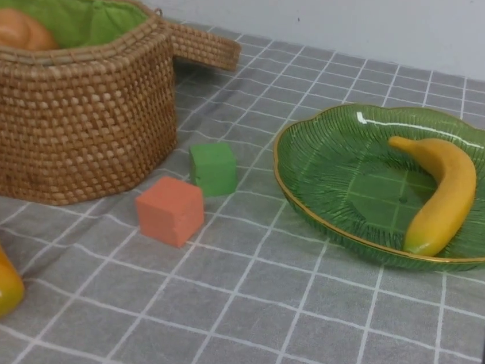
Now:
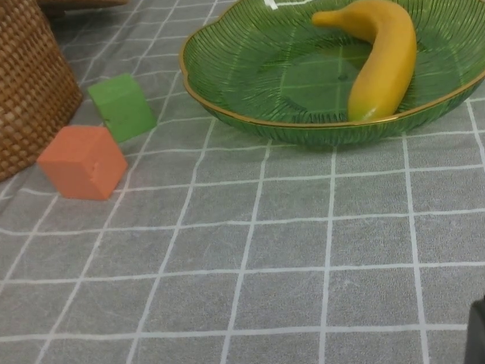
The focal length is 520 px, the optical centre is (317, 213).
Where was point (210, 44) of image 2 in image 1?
[299, 136]
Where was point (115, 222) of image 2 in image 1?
[182, 271]
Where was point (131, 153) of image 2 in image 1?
[208, 211]
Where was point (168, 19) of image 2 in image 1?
[262, 95]
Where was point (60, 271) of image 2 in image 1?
[126, 301]
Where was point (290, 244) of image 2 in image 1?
[327, 342]
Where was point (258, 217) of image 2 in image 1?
[305, 307]
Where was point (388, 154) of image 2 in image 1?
[428, 286]
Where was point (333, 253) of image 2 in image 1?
[362, 363]
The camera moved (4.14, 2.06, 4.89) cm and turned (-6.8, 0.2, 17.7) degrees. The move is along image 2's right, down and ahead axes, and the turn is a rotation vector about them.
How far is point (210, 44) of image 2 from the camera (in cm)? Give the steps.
Match in image 1: (299, 136)
Lens distortion: small
With the camera's turn undone = (299, 136) rotated by (6.8, -0.2, -17.7) degrees = (264, 82)
Disparity in x = 264 - 210 = 54 px
Pixels from centre = 264 - 317 = -53 px
Depth = (focal length · move right - pixels from centre · move ahead) / disparity = (520 · 4.14 - (-53) · 4.89) / 54 = (2152.8 - (-259.17)) / 54 = 2411.97 / 54 = 44.7 cm
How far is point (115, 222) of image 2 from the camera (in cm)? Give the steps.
Match in image 1: (182, 271)
Lens distortion: small
With the camera's turn undone = (182, 271) rotated by (6.8, -0.2, -17.7) degrees = (196, 248)
Disparity in x = 196 - 115 = 81 px
Pixels from centre = 196 - 317 = -121 px
Depth = (focal length · move right - pixels from centre · move ahead) / disparity = (520 · 4.14 - (-121) · 4.89) / 81 = (2152.8 - (-591.69)) / 81 = 2744.49 / 81 = 33.9 cm
